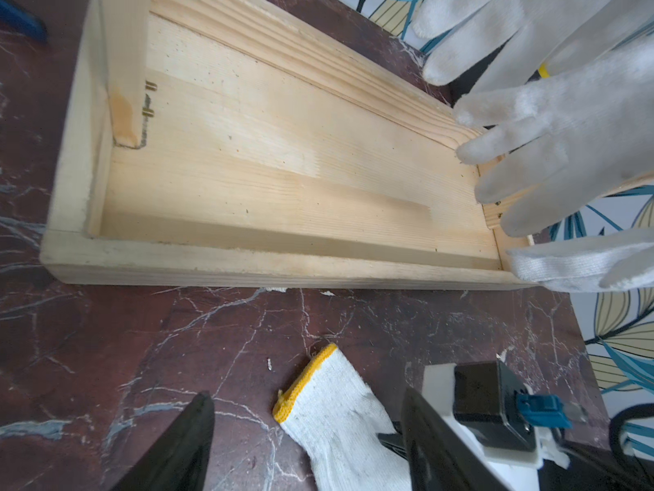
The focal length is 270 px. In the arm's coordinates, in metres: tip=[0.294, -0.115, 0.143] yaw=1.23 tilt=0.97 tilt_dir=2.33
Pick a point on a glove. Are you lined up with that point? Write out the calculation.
Glove: at (488, 29)
Where the gripper would land if lowered straight down: (209, 376)
Gap right in the picture ≈ 0.131 m
Gap up in the picture ≈ 0.223 m
Picture right, in the arm's axes = (cos(yaw), sin(yaw)) = (cos(1.23), sin(1.23)) = (0.334, 0.942)
Picture up, in the arm's axes = (-sin(yaw), cos(yaw)) = (-0.942, 0.334)
Move = gap right × picture right + gap up × picture up = 0.131 × (0.334, 0.942) + 0.223 × (-0.942, 0.334) = (-0.166, 0.198) m
New position = tip + move = (0.294, -0.115) + (-0.166, 0.198) = (0.128, 0.083) m
Length of the move = √((-0.166)² + 0.198²) = 0.258 m
Lined up (within 0.02 m)? 0.258 ≥ 0.02, so no
